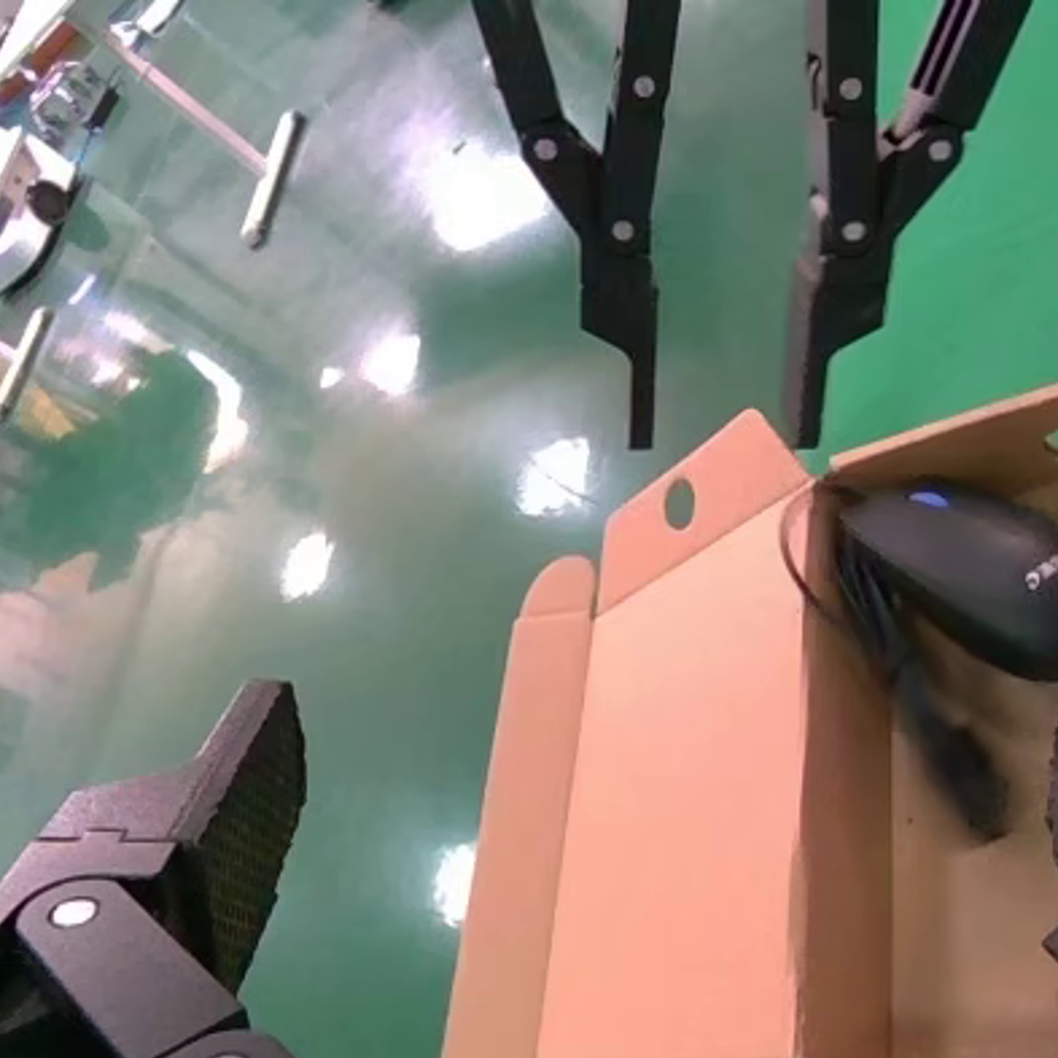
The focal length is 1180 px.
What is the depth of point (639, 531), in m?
0.568
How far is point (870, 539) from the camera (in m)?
0.444
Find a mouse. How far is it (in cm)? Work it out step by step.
Pixel: (994, 572)
Edges: (943, 634), (1028, 506)
Apparent span = √((1028 − 943)² + (634 − 506)²) = 154 px
Actual span ≈ 5.4 cm
Depth = focal length × actual span / apparent span = 1180 × 5.4 / 154 = 41.4 cm
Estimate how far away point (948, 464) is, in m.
0.440
